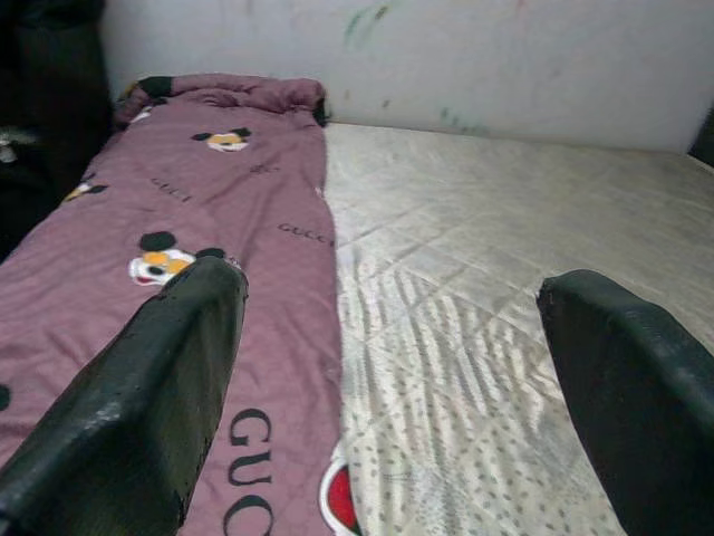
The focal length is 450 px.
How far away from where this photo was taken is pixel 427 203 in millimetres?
1011

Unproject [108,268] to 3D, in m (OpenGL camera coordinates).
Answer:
(-0.366, -0.007, -0.674)

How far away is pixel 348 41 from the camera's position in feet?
4.245

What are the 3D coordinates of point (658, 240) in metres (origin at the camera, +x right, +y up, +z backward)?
(0.662, 0.051, -0.998)

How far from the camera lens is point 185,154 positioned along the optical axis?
3.281 ft

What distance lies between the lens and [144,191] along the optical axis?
0.865 meters

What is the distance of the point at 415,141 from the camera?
1.340 metres

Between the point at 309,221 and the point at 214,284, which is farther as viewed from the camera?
the point at 309,221

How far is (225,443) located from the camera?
46.1cm

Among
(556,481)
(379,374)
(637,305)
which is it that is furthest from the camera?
(379,374)

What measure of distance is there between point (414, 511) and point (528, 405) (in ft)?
0.702

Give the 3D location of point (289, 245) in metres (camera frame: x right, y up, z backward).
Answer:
(-0.112, 0.032, -0.764)

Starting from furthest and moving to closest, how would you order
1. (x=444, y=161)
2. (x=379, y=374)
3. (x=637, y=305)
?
1. (x=444, y=161)
2. (x=379, y=374)
3. (x=637, y=305)

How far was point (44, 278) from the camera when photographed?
642 millimetres

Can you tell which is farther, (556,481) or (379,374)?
(379,374)

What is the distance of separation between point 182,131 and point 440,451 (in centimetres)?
94.6

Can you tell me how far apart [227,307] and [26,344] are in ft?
1.922

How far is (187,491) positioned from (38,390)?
1.718 feet

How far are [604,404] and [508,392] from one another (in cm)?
55.5

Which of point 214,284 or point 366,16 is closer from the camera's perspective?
point 214,284

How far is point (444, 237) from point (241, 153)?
49.9cm

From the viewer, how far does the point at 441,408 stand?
0.561m

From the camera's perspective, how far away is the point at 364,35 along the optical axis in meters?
1.288
